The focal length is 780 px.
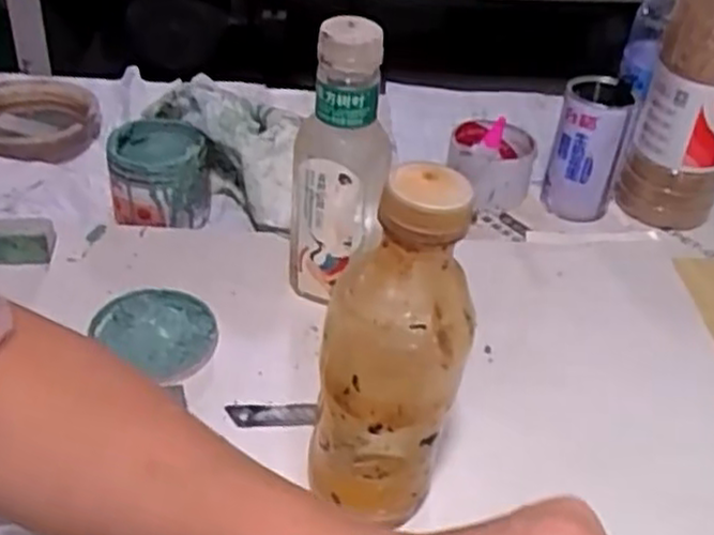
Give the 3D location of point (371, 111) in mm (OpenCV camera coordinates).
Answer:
(10, -99, 495)

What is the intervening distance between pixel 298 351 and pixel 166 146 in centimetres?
25.9

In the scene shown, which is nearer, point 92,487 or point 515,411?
point 92,487

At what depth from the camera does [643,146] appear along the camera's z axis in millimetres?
714

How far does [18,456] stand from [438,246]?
0.188 meters

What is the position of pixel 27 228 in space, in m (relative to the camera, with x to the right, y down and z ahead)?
(-0.245, -0.029, 0.583)

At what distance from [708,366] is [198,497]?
1.311 feet

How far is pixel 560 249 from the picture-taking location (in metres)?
0.663

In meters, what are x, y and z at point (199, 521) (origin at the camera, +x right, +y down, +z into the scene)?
(-0.056, 0.091, 0.281)

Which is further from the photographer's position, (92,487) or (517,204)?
(517,204)

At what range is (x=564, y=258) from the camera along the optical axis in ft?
2.139

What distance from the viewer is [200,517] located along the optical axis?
0.922ft

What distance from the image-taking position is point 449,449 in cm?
48.6

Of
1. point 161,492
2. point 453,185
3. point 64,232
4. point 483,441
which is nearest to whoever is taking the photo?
point 161,492

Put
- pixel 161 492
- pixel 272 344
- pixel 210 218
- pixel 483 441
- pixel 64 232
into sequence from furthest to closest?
pixel 210 218, pixel 64 232, pixel 272 344, pixel 483 441, pixel 161 492

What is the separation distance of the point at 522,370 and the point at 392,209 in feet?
0.852

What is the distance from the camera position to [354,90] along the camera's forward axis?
0.487m

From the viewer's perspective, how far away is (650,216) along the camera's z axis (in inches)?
29.09

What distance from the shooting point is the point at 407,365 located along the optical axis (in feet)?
1.161

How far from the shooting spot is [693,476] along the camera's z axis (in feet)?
1.528

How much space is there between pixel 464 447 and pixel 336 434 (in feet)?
0.432

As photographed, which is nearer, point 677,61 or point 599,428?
point 599,428

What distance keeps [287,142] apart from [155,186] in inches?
4.46
